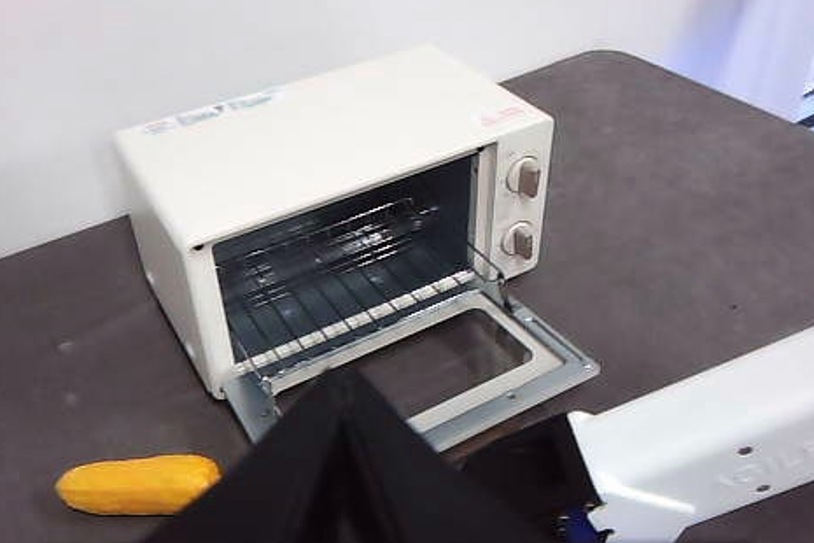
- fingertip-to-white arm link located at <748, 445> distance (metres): 0.35
